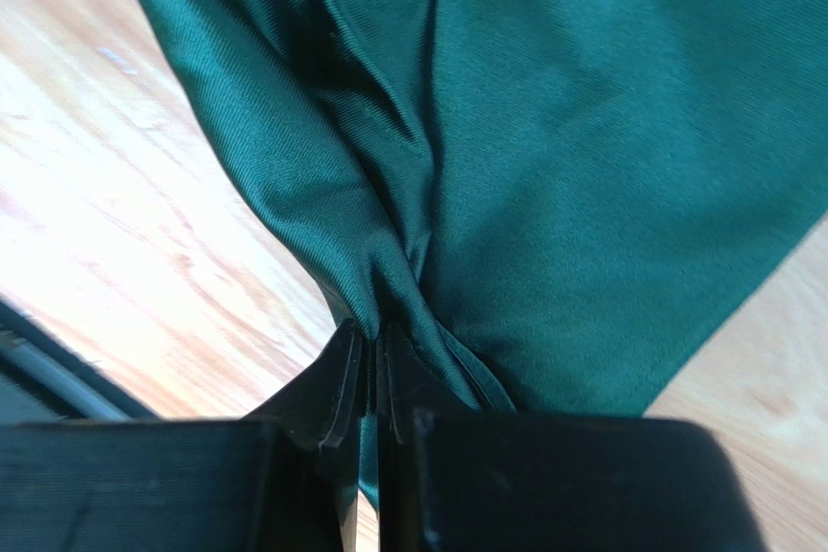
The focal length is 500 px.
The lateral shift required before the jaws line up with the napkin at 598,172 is 6.4 cm to the right.
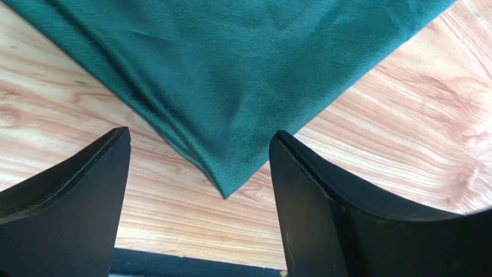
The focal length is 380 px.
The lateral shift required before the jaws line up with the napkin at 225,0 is 1.1 cm to the right.
